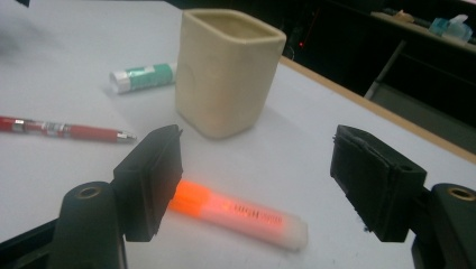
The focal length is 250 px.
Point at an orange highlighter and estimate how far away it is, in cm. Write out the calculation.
Location: (272, 225)
Edges: (235, 230), (245, 201)
Size in the image = √((245 − 235)² + (230 − 201)²) = 31 px
Real size ≈ 2.1 cm
Distance = focal length × real size / size in the image = 250 × 2.1 / 31 = 16.9 cm
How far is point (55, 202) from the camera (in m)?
0.169
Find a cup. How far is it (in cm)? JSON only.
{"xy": [231, 46], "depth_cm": 19.2}
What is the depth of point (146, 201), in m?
0.069
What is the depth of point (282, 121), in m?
0.319
